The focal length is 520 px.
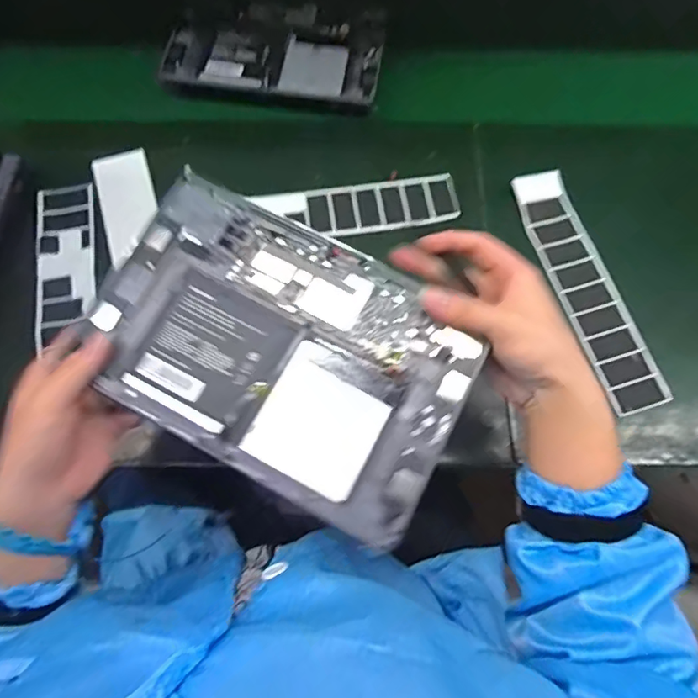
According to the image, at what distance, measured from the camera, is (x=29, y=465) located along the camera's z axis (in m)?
0.32

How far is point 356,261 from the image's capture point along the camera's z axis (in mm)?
371

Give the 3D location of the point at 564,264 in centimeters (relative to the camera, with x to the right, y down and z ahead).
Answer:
(22.6, -8.8, 54.8)

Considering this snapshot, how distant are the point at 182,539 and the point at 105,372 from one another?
0.28 m

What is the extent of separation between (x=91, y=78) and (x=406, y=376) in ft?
1.94

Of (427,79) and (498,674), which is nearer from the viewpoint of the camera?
(498,674)

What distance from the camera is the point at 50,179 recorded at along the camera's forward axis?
559 millimetres

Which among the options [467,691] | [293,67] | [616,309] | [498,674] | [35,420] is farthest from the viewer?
[293,67]

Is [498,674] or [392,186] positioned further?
[392,186]

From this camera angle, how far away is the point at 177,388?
1.142ft

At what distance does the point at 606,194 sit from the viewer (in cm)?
56.9

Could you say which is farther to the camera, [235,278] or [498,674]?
[235,278]

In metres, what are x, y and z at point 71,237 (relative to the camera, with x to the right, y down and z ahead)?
(-0.292, -0.117, 0.549)

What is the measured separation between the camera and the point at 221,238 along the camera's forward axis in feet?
1.25

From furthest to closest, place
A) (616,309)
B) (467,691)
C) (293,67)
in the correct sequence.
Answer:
(293,67) > (616,309) > (467,691)

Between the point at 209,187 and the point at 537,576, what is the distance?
35.8cm

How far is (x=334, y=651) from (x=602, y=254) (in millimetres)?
478

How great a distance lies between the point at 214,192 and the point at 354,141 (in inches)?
10.30

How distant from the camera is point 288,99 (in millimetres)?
611

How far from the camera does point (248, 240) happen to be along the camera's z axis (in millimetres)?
374

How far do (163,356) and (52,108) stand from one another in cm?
47.2

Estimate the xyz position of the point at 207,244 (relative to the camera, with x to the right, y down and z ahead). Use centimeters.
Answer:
(-10.3, -7.6, 38.0)

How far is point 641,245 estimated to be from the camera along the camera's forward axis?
0.56m
